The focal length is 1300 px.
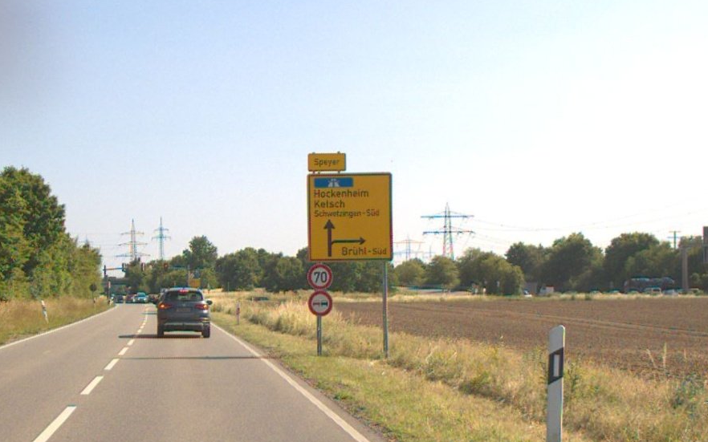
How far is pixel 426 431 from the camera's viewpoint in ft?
46.5

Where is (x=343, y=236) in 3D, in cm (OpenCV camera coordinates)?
(-27, 35, 3099)

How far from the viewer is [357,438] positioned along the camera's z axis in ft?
43.8

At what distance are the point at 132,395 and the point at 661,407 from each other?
7457 millimetres

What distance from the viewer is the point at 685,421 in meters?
13.6

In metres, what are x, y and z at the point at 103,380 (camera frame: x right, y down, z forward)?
(-4.16, 2.54, 21.28)

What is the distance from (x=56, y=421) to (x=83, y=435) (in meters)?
1.46

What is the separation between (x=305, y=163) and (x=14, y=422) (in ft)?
64.9

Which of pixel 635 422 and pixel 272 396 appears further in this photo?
pixel 272 396

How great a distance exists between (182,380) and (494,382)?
5.24 m

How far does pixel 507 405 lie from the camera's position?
1803 cm

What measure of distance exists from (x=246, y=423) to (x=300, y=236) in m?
16.2

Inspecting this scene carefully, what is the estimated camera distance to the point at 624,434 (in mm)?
13918

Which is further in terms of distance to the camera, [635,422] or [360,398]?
[360,398]

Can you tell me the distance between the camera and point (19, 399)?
687 inches

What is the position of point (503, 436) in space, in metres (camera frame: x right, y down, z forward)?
(1.55, 2.15, 13.68)

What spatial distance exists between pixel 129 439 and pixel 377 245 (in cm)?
1835

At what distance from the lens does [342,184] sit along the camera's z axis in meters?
31.0

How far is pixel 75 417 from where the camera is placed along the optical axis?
49.8 feet

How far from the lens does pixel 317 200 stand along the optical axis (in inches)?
1221
